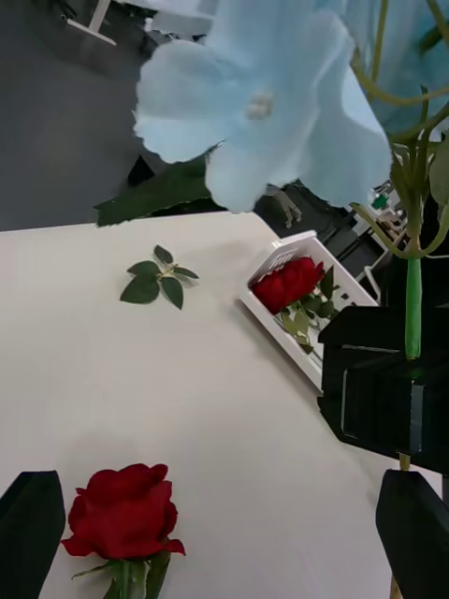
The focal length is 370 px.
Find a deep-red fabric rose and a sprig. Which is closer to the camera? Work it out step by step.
Deep-red fabric rose: pixel (275, 292), depth ≈ 64.0 cm
Sprig: pixel (149, 279), depth ≈ 54.3 cm
Compare the depths: 54.3 < 64.0
Answer: sprig
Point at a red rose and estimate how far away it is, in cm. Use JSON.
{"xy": [137, 510], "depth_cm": 26.3}
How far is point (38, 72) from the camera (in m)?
2.51
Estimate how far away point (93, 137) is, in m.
2.41
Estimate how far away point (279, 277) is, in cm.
66.4
